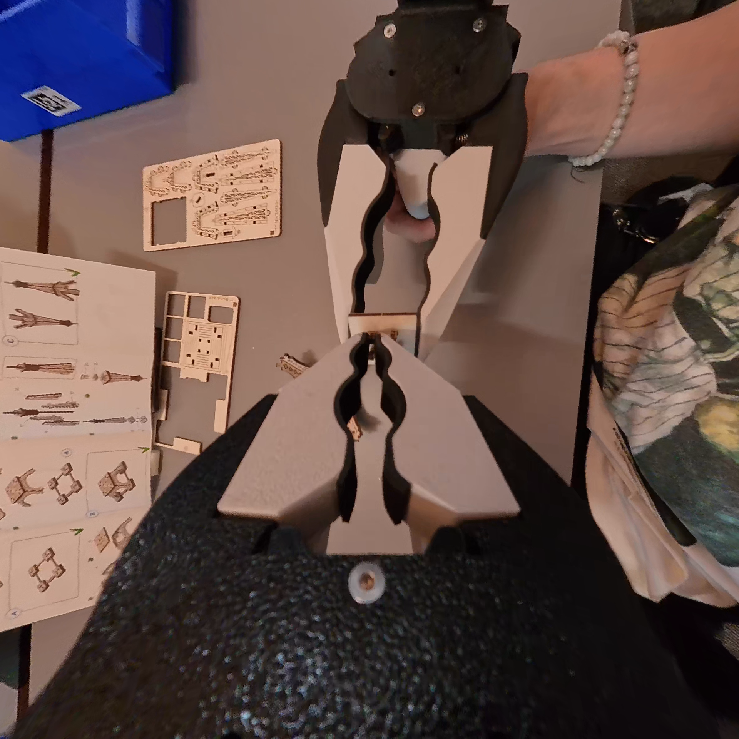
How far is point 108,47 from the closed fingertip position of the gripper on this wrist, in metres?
0.372

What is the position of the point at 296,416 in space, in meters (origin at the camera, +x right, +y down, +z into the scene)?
(-0.021, 0.013, 0.088)

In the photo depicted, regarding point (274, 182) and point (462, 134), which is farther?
point (274, 182)

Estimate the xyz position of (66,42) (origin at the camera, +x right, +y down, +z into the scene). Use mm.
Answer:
(-260, -280, 266)

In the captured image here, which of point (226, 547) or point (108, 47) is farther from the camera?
point (108, 47)

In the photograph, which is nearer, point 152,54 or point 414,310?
point 414,310

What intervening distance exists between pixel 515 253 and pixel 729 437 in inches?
6.93

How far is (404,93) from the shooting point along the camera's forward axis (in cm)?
14.3

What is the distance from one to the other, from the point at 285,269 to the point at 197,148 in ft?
0.546

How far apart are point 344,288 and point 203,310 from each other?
233 mm

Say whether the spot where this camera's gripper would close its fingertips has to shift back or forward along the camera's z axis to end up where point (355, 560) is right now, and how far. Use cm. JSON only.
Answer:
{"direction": "back", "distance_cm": 10.0}

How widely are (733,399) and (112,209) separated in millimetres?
569

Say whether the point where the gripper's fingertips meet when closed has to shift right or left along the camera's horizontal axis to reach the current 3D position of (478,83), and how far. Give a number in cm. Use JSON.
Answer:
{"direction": "right", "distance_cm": 4.8}

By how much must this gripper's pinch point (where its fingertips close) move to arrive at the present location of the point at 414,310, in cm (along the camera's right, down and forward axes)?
(3.8, -3.6, 11.1)

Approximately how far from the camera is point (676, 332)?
0.193 metres

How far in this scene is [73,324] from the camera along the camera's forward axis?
0.945 feet

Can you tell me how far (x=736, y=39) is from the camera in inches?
6.90

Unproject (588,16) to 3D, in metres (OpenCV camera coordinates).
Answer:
(0.161, -0.259, 0.227)

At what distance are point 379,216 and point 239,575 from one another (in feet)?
0.526

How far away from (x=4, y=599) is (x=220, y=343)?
0.996ft

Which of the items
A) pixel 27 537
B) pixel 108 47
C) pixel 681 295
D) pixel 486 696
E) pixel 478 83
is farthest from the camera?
pixel 27 537

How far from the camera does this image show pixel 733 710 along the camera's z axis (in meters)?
0.249

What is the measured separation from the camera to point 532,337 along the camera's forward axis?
0.241m

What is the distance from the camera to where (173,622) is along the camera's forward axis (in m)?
0.045

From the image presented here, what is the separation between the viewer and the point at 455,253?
14.1 centimetres

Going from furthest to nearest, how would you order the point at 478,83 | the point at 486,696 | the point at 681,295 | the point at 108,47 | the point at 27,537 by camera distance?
the point at 27,537 → the point at 108,47 → the point at 681,295 → the point at 478,83 → the point at 486,696

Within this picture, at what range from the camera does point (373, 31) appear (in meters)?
0.147
